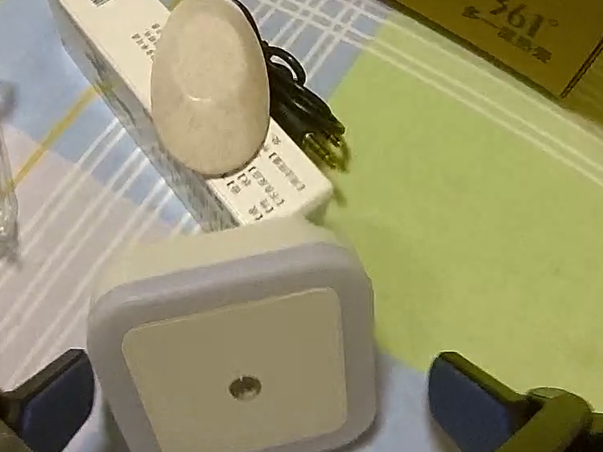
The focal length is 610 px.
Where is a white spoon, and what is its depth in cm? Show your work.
Location: (211, 96)
Endpoints: (156, 46), (260, 46)
Span in pixels = 260 - 156 = 104 px
Physical span ≈ 3.0 cm
Distance from the camera = focal length × physical span / span in pixels = 610 × 3.0 / 104 = 17.6 cm
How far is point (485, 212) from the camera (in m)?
0.200
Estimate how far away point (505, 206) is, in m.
0.201
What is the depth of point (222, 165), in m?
0.162
